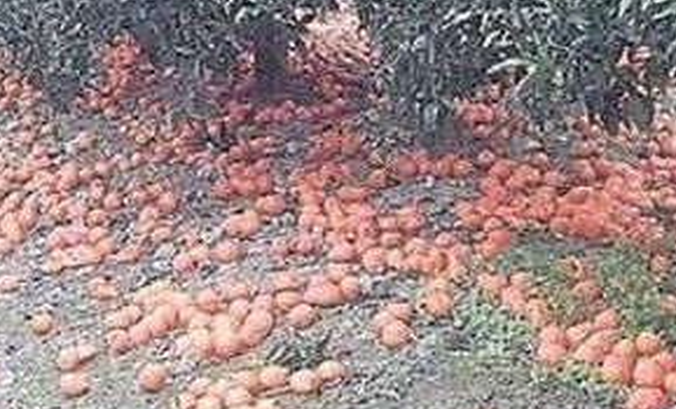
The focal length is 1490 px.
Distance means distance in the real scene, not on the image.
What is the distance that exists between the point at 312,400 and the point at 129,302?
1.07 meters

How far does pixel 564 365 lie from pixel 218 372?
0.97m

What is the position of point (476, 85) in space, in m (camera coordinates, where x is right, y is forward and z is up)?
(0.43, 4.58, 0.37)

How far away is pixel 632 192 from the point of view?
4756 mm

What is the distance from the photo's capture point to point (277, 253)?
458 centimetres

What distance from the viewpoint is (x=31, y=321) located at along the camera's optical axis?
4.62 m

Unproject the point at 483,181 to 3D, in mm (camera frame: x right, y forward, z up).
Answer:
(469, 4794, 76)

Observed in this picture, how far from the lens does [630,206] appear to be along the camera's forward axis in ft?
15.1

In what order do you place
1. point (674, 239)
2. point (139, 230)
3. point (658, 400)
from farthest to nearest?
point (139, 230) → point (674, 239) → point (658, 400)

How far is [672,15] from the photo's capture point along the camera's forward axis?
315 centimetres

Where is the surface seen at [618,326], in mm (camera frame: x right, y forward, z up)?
(699, 3693, -303)

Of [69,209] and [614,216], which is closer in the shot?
[614,216]

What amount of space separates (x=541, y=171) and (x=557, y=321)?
112cm

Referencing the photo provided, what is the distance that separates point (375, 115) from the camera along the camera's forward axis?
5421 millimetres

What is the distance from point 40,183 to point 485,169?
1.87m

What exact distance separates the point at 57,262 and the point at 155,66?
1.23 m

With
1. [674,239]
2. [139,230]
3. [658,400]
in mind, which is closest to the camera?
[658,400]

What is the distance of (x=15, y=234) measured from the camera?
5371 millimetres

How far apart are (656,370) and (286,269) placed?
1.41 m

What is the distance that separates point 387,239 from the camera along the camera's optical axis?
175 inches

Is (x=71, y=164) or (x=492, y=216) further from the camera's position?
(x=71, y=164)

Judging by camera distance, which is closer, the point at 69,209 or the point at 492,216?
the point at 492,216

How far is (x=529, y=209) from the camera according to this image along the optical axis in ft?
14.8
